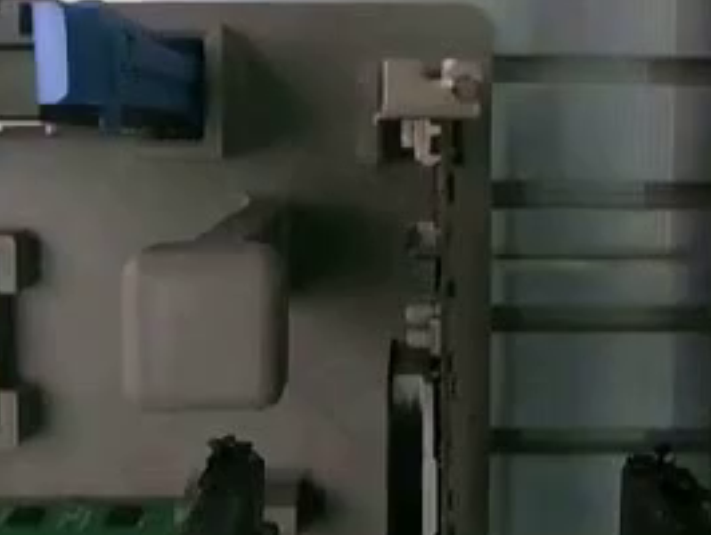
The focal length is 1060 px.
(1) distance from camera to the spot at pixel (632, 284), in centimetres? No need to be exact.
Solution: The spot at pixel (632, 284) sits about 34cm away.
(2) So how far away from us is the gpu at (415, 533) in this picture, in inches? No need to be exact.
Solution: Maybe 10in.
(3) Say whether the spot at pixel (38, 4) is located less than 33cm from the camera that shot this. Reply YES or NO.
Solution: YES
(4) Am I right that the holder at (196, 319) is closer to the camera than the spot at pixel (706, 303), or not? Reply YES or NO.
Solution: YES
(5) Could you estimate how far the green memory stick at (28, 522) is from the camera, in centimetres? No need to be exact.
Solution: That's 32cm.
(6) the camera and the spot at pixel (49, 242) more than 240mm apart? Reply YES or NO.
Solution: YES
